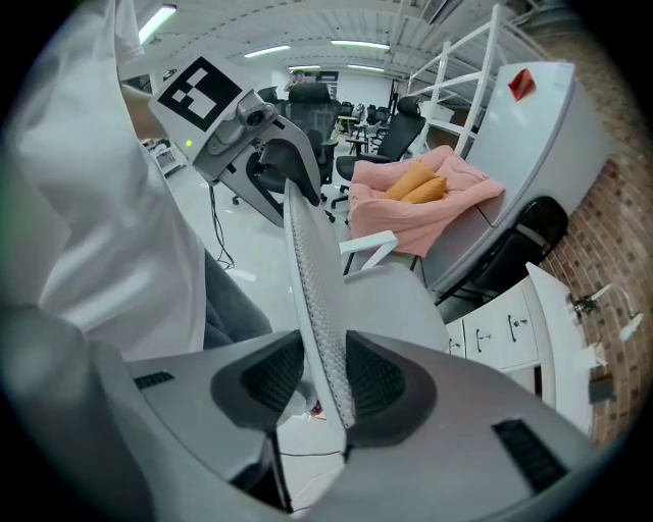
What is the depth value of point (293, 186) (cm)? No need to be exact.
18
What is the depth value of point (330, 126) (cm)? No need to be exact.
108
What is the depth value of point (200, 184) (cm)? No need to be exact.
197
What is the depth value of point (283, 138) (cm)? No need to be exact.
15
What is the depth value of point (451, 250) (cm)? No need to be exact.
82
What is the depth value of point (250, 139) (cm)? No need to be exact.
13
